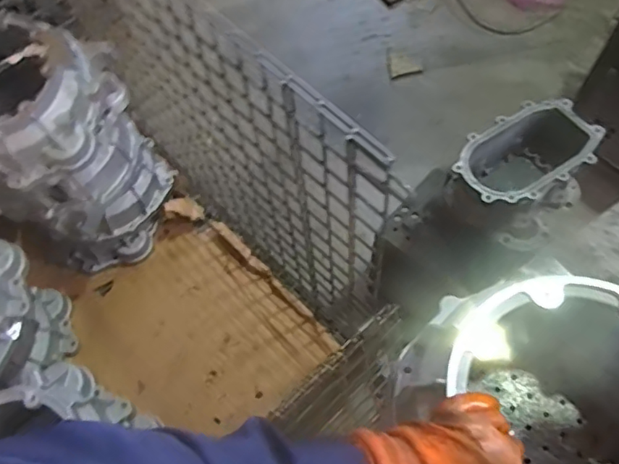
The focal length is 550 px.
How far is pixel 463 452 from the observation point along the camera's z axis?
0.428 metres

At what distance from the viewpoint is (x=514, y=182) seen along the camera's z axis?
3.873 ft

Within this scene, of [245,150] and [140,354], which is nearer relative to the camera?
[245,150]

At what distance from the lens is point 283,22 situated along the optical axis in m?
2.099

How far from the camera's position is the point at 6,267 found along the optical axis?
3.542 feet

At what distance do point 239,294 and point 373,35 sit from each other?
1187 mm

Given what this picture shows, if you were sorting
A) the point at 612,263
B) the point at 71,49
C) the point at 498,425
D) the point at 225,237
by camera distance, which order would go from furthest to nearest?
1. the point at 225,237
2. the point at 71,49
3. the point at 612,263
4. the point at 498,425

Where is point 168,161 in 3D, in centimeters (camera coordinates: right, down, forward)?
(-38.5, -19.0, 150.9)

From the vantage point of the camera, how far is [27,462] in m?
0.279

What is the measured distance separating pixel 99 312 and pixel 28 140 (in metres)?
0.490

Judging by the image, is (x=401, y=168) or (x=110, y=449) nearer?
(x=110, y=449)

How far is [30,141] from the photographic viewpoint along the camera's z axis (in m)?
1.024

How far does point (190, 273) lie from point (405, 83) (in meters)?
1.040

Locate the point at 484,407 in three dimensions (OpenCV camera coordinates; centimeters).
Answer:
(15.0, 15.2, 47.2)

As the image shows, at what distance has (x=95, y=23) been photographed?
4.145ft

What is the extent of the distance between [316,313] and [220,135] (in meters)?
0.509

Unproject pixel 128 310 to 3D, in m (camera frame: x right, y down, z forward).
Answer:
(-0.450, 0.198, 1.355)

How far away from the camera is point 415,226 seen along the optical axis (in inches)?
51.15

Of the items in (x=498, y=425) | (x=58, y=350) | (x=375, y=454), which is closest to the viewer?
(x=375, y=454)

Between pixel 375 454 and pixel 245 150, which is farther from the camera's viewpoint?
pixel 245 150

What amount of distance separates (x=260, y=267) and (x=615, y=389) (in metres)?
0.904

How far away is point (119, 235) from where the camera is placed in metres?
1.328

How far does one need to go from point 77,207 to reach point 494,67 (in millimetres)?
1495
